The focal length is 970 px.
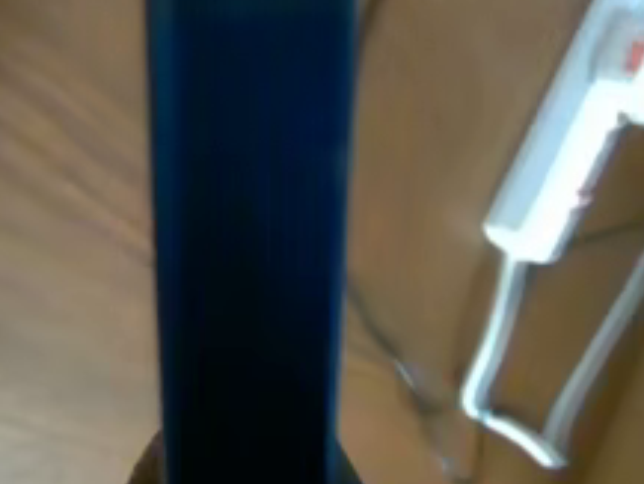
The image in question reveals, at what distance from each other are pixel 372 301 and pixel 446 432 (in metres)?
0.166

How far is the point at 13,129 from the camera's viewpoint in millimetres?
277

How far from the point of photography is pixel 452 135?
0.487 metres

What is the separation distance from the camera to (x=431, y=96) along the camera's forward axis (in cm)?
45.8

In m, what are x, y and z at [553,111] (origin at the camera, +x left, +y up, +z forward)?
(-0.131, 0.075, 0.555)

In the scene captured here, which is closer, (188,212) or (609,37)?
(188,212)

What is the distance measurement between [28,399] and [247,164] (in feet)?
0.958

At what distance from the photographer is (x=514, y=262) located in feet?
1.917

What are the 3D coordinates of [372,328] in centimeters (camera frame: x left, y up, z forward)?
(-2.4, -4.2, 49.4)

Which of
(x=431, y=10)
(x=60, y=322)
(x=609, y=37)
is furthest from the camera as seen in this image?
(x=609, y=37)

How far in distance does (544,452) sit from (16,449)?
1.691ft

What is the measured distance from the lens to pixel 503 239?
561mm

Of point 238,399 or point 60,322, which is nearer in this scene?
point 238,399

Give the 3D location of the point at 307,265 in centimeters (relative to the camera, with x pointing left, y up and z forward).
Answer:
(0.1, -0.1, 5.7)

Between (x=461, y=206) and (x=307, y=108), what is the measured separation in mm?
477

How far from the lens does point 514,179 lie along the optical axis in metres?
0.555

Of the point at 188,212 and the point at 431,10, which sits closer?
the point at 188,212

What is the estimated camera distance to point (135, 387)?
36.6cm

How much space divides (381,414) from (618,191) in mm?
283

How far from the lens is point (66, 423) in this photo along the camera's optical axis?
1.127 feet

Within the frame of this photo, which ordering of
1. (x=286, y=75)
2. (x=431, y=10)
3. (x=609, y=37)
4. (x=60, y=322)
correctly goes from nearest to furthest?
(x=286, y=75) → (x=60, y=322) → (x=431, y=10) → (x=609, y=37)

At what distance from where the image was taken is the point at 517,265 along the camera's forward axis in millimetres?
589

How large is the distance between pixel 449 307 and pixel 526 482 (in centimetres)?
28.6
